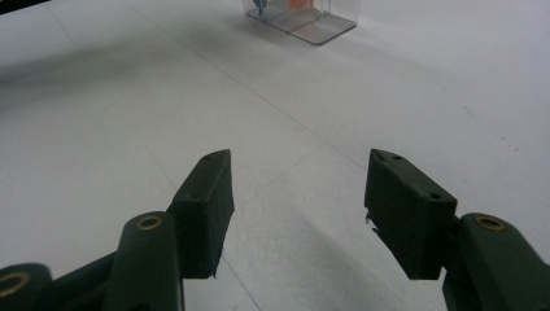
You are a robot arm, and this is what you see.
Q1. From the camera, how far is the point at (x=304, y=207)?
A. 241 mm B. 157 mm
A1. B. 157 mm

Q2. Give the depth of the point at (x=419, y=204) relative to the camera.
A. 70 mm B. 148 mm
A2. A. 70 mm

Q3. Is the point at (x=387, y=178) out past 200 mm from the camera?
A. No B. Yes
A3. A. No

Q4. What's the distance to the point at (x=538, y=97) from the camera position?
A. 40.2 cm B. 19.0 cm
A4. B. 19.0 cm

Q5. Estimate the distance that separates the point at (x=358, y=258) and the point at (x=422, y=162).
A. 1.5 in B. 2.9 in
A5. B. 2.9 in

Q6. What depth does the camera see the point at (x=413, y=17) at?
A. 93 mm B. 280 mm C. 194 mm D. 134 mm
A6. B. 280 mm

